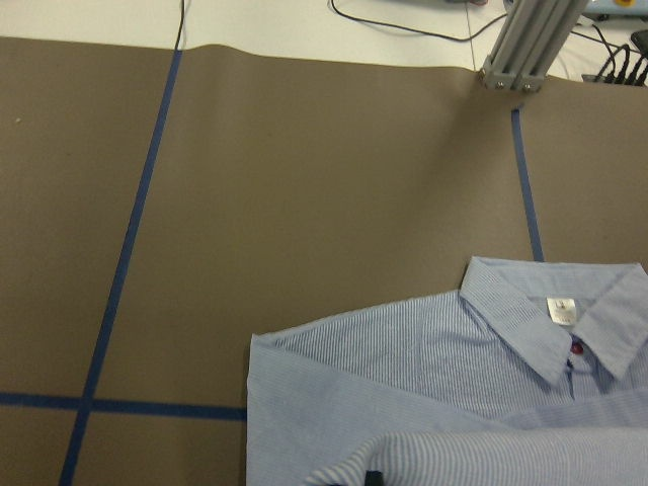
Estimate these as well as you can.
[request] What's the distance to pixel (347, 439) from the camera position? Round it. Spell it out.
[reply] thirty-seven centimetres
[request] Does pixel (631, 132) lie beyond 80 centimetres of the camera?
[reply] no
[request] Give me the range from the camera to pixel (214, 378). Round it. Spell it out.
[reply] thirty-nine centimetres
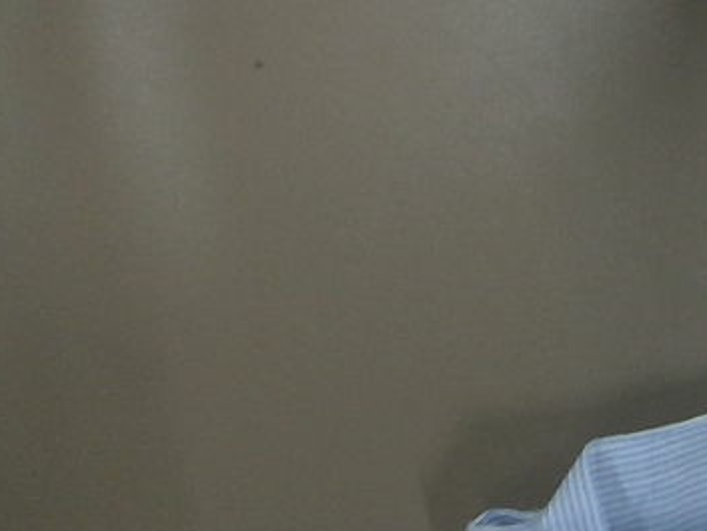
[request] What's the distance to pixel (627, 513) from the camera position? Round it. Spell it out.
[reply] thirty-one centimetres
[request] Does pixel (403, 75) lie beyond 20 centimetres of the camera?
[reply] yes
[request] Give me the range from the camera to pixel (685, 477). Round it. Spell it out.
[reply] thirty-two centimetres
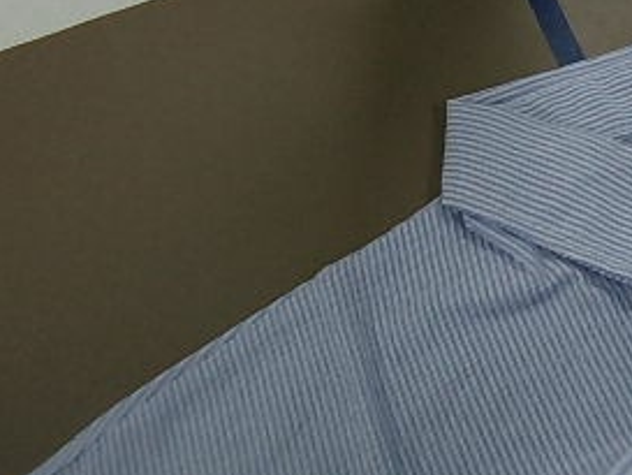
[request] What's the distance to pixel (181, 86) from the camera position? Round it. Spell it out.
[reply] forty-one centimetres
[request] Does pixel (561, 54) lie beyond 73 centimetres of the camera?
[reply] no
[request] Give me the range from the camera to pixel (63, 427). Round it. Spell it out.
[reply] thirty-five centimetres
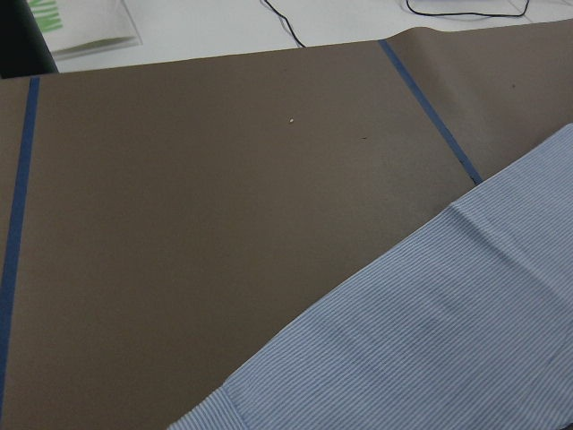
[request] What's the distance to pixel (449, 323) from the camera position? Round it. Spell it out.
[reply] thirty-one centimetres
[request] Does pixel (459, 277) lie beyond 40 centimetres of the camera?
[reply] no
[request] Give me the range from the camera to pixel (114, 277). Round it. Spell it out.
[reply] thirty-one centimetres
